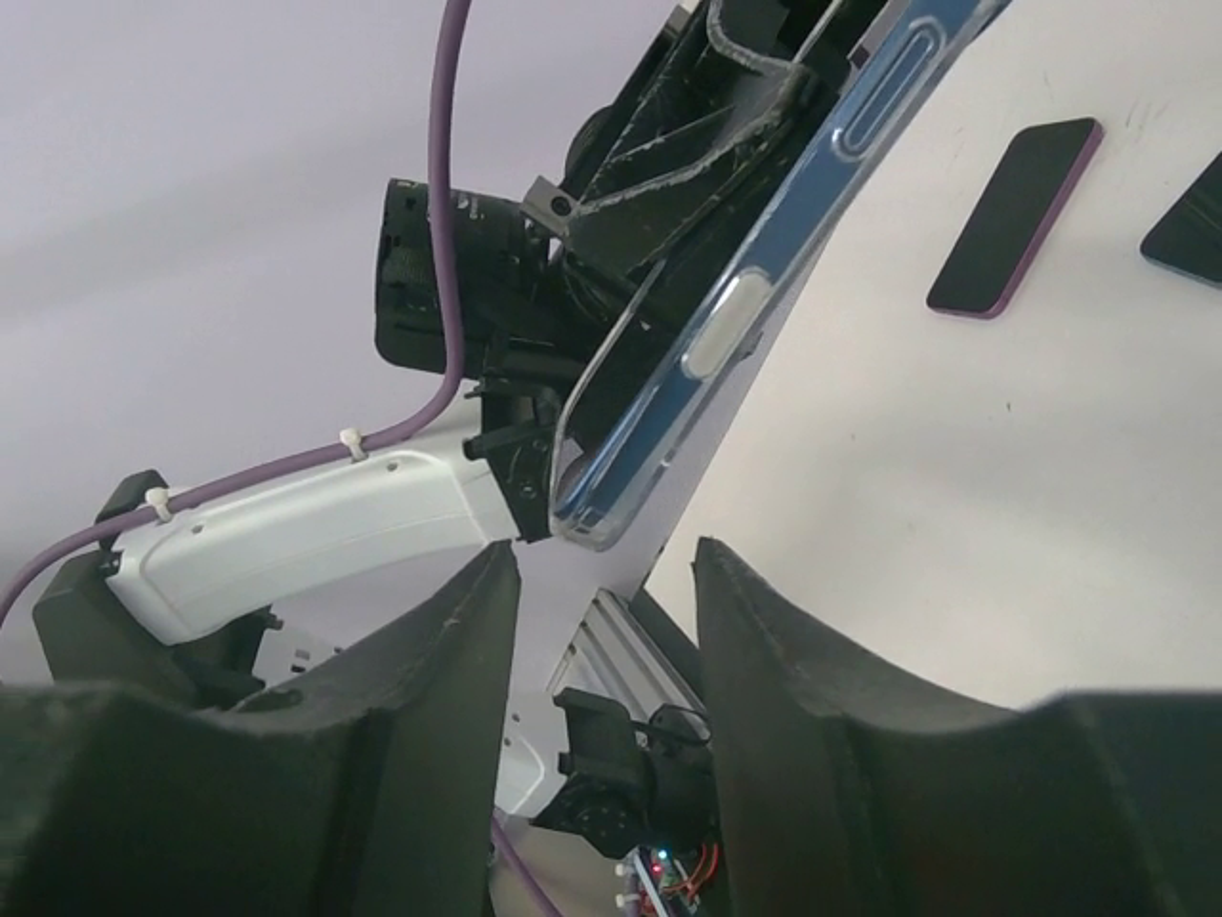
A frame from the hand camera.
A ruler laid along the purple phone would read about 15 centimetres.
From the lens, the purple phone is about 51 centimetres away.
